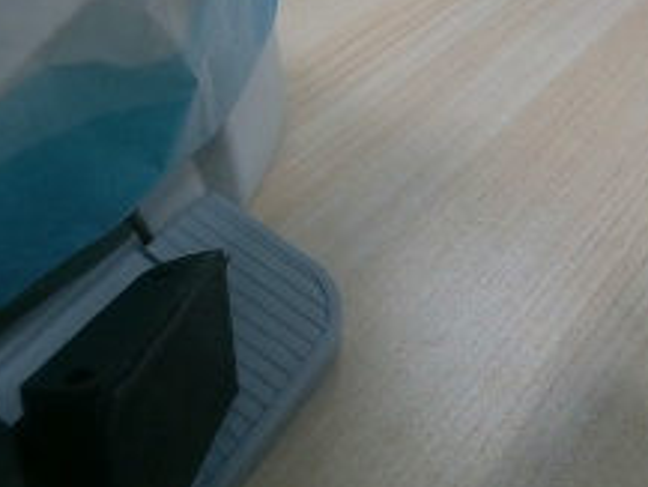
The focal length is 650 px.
Q1. From the camera, how far is pixel (x=359, y=55)?
A1. around 17.0 centimeters

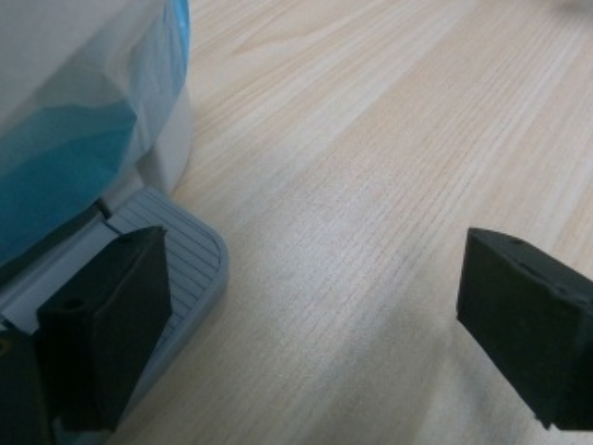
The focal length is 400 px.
Q2. From the camera, how far is pixel (x=21, y=382)?
A2. around 5.3 centimeters

